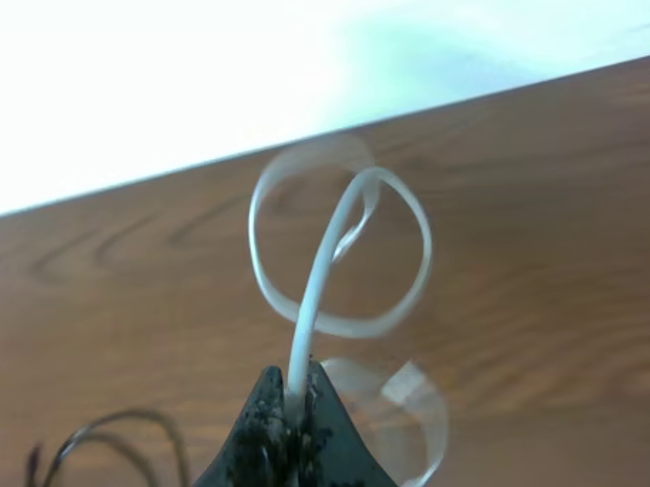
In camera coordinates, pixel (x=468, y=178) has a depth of 20.9 in.
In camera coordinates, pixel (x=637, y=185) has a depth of 19.6 in.
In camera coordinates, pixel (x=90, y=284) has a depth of 21.6 in.
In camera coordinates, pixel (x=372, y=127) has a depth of 22.9 in.
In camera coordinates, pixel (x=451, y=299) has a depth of 18.7 in.
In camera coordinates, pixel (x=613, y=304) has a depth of 17.7 in.
